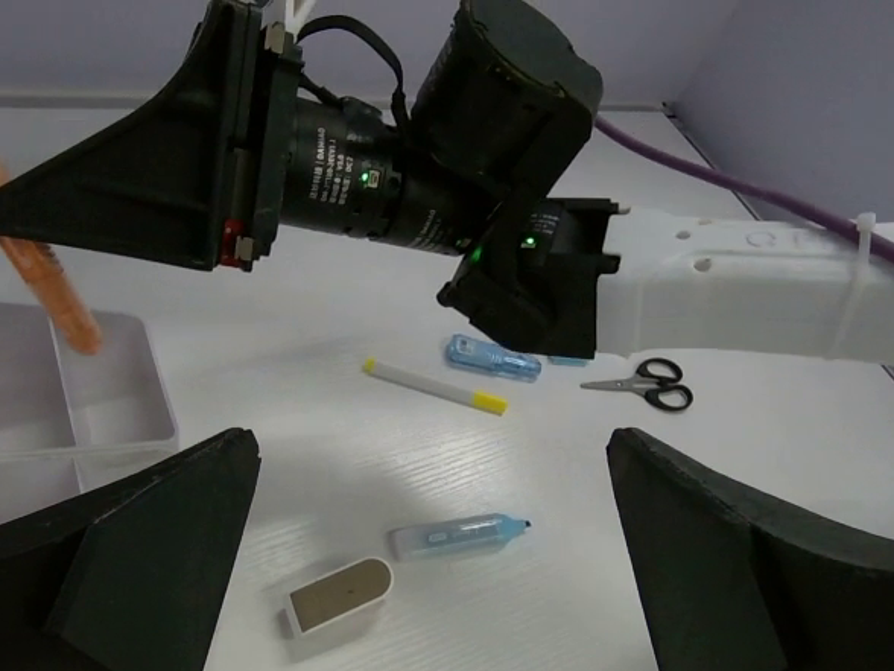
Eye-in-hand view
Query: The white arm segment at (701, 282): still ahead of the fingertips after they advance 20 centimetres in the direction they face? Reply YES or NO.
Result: NO
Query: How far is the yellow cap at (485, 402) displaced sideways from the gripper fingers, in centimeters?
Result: 3.2 centimetres to the right
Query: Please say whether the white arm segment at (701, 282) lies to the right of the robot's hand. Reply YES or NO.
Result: YES
